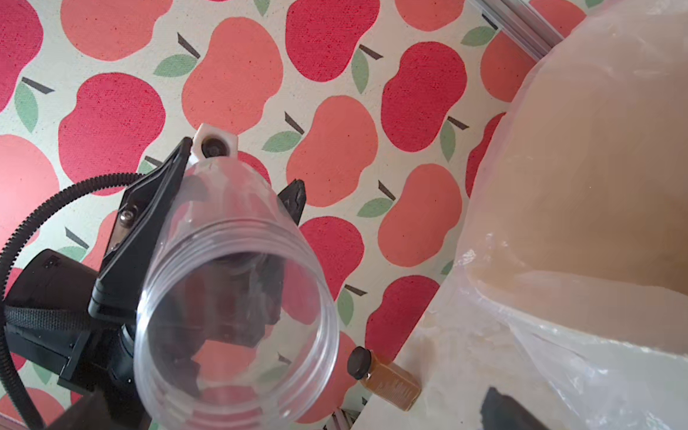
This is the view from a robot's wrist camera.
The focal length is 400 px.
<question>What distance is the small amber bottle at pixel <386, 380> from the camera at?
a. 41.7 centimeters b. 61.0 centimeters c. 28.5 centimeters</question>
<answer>b</answer>
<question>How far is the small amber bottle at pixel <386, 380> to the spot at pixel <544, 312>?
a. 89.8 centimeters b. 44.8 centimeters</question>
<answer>b</answer>
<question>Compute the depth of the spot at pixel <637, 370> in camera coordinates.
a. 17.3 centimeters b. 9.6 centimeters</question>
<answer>a</answer>
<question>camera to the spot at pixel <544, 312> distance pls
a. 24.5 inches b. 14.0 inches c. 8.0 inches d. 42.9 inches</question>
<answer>c</answer>
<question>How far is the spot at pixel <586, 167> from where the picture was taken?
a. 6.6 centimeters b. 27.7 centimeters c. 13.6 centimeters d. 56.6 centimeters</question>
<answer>b</answer>
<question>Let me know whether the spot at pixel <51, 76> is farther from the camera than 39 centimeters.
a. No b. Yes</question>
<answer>b</answer>
